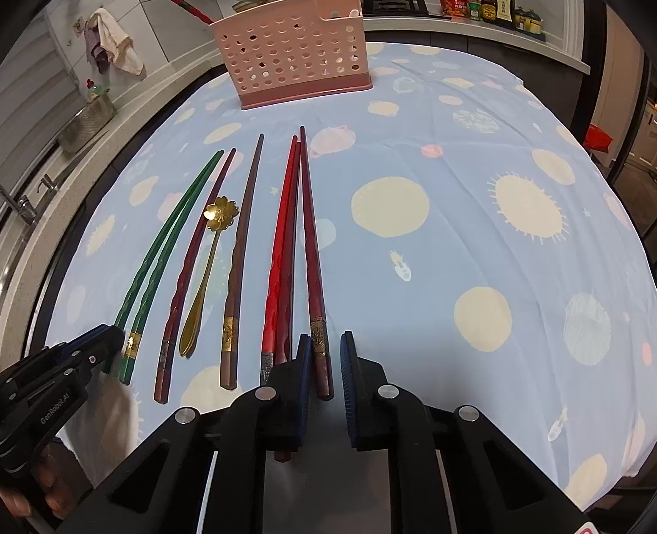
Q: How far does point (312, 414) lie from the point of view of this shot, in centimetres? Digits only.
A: 10.7
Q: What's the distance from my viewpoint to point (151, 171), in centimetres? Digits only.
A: 27.7
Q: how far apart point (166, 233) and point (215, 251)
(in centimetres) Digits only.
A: 6.8
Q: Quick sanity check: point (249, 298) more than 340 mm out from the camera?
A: Nope.
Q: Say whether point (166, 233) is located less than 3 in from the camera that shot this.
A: Nope.
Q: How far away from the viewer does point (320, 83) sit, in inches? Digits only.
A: 10.8
